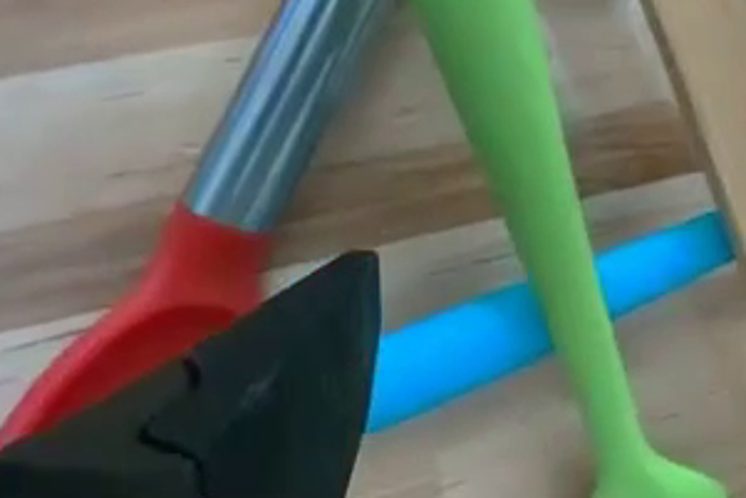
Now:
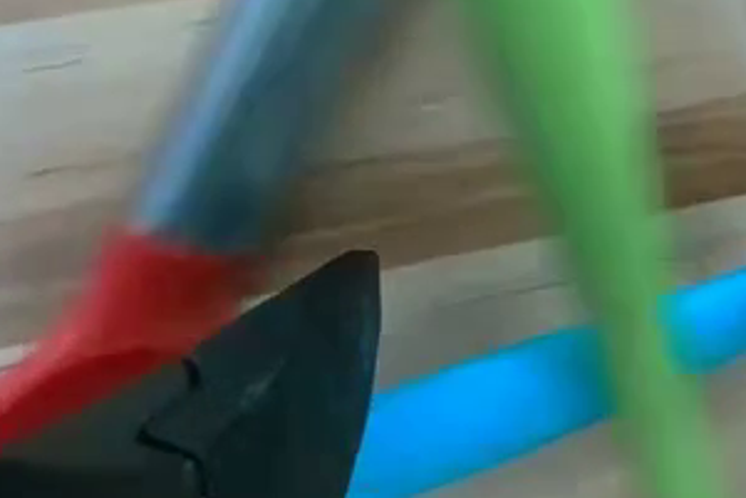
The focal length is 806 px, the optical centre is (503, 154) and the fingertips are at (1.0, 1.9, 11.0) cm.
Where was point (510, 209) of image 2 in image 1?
[472, 196]
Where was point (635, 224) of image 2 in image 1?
[571, 211]
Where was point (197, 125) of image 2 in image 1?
[234, 140]
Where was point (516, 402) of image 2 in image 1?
[481, 342]
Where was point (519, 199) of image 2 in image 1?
[478, 188]
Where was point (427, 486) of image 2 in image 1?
[408, 414]
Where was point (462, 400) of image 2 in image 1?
[440, 339]
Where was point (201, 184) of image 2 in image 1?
[239, 184]
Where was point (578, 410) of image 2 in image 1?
[529, 347]
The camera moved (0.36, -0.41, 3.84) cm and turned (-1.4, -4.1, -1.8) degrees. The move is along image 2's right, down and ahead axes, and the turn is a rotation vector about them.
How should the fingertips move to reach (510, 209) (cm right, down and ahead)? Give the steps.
Match in image 1: (472, 196)
Lens distortion: small
Without the rotation = (472, 196) rotated by (1.4, 4.1, 1.8) degrees = (529, 176)
Shift in y = 176 - 209 = -33 px
Pixels from centre = 176 - 154 = 22 px
Depth = (focal length * move down - pixels from centre * move ahead) / shift = (806 * (-0.41) - 22 * 3.84) / (-33) = (-330.46 - 84.48) / (-33) = -414.94 / (-33) = 12.6 cm
Right of the camera = (x - centre x) * depth / focal length = (510 - 503) * 12.6 / 806 = 0.1 cm
Down from the camera = (y - centre y) * depth / focal length = (209 - 154) * 12.6 / 806 = 0.9 cm
Offset = (right, down, depth) - fingertips = (0.1, 0.9, 12.6) - (1.0, 1.9, 11.0) = (-0.9, -1.0, 1.6) cm
Between the fingers? no
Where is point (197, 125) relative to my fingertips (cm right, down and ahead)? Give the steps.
Match in image 1: (234, 140)
Lens distortion: small
Without the rotation = (234, 140) rotated by (1.4, 4.1, 1.8) degrees = (297, 113)
Shift in x = 297 - 197 = 100 px
Pixels from centre = 297 - 503 = -206 px
Depth = (focal length * move right - pixels from centre * move ahead) / shift = (806 * 0.36 - (-206) * 3.84) / 100 = (290.16 - (-791.04)) / 100 = 1081.2 / 100 = 10.8 cm
Right of the camera = (x - centre x) * depth / focal length = (197 - 503) * 10.8 / 806 = -4.1 cm
Down from the camera = (y - centre y) * depth / focal length = (125 - 154) * 10.8 / 806 = -0.4 cm
Offset = (right, down, depth) - fingertips = (-4.1, -0.4, 10.8) - (1.0, 1.9, 11.0) = (-5.1, -2.3, -0.2) cm
Between the fingers? no
